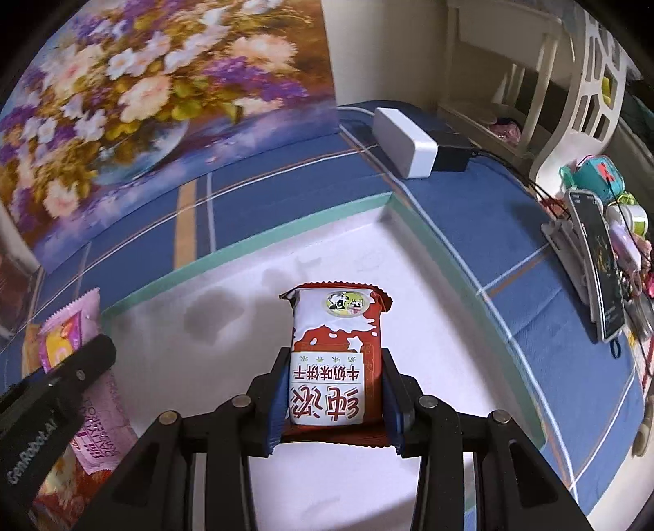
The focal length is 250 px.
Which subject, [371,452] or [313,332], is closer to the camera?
[313,332]

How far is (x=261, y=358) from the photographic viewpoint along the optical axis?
16.5 cm

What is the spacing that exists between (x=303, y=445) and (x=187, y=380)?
98mm

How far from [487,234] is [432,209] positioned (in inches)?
2.41

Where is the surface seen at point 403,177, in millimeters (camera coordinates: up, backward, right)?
(123, -253, 80)

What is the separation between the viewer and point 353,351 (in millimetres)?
100

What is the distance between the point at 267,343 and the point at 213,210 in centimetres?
16.9

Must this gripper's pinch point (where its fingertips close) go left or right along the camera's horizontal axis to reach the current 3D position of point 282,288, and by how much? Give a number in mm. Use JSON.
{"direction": "left", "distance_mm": 38}

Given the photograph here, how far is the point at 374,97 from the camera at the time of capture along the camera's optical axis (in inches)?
14.75

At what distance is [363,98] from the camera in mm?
374

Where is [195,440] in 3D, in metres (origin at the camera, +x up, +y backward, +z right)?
(-0.049, -0.060, -0.043)

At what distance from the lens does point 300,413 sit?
0.089m

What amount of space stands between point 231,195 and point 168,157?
121 millimetres

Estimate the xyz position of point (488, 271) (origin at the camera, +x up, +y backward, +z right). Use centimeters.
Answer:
(1.5, -19.0, 13.8)

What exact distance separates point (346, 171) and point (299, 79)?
5.83 inches

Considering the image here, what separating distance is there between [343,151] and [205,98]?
194 millimetres

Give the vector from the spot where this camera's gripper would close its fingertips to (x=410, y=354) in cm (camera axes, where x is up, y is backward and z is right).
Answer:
(-0.9, -3.1, 5.3)

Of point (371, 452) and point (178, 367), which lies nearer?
point (371, 452)

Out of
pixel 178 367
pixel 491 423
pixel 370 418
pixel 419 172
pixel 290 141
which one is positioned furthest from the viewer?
pixel 290 141

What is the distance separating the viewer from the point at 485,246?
20.3 cm

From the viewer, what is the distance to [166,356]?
167 mm

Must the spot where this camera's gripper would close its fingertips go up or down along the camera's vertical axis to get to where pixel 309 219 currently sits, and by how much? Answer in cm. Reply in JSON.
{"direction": "up", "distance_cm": 9.0}

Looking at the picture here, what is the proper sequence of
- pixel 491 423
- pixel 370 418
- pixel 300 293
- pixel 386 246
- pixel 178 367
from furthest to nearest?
pixel 386 246 > pixel 178 367 > pixel 300 293 > pixel 370 418 > pixel 491 423

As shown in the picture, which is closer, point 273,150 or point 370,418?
point 370,418

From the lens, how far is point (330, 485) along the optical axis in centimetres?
12.2

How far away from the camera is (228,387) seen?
0.509ft

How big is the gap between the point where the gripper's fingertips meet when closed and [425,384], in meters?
0.070
